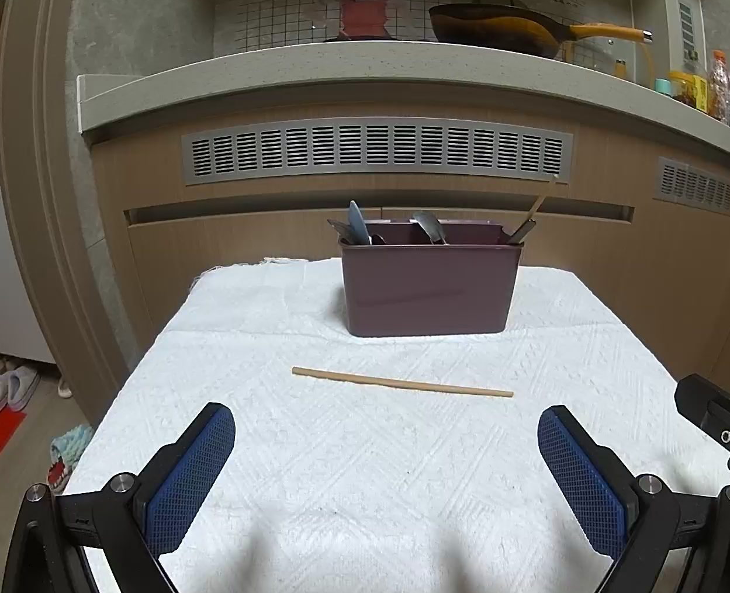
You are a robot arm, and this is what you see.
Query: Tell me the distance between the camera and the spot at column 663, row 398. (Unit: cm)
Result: approximately 26.0 cm
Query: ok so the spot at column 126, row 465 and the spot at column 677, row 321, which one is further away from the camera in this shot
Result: the spot at column 677, row 321
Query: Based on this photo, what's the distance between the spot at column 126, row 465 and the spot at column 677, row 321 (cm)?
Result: approximately 96.6 cm
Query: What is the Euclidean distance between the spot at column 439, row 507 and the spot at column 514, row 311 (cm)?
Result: approximately 28.4 cm
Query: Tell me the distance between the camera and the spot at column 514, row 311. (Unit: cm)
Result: approximately 42.1 cm
